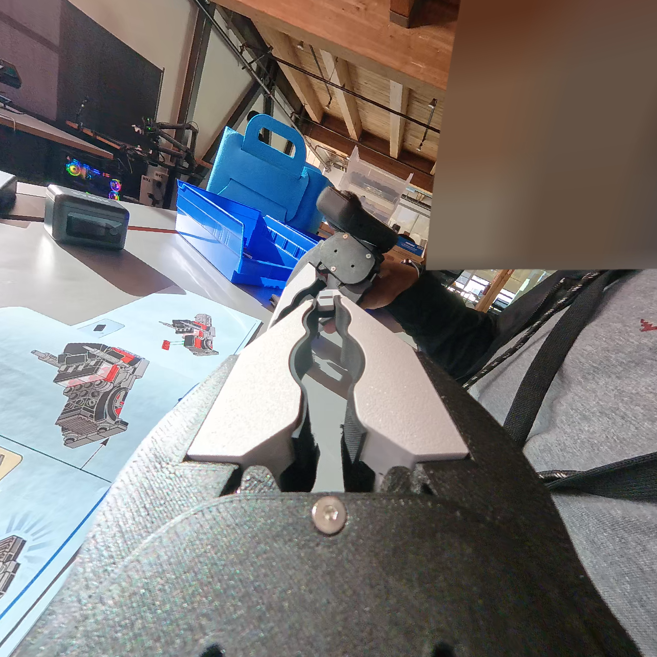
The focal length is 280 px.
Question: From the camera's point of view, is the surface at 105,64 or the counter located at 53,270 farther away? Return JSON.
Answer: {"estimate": "surface at 105,64"}

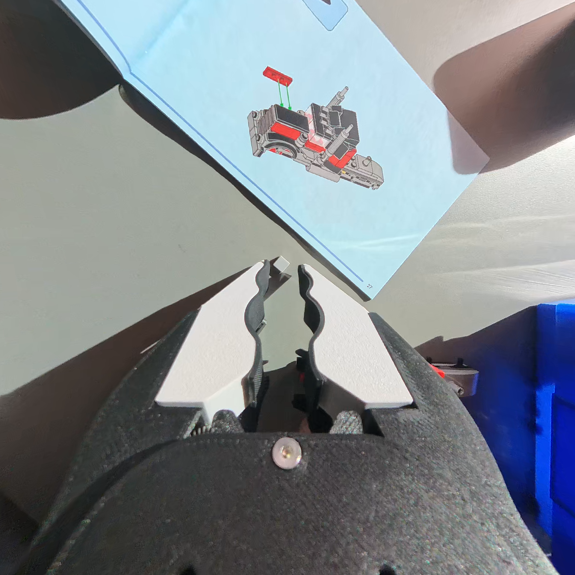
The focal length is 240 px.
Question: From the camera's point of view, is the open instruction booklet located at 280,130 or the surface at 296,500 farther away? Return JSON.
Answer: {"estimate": "open instruction booklet located at 280,130"}

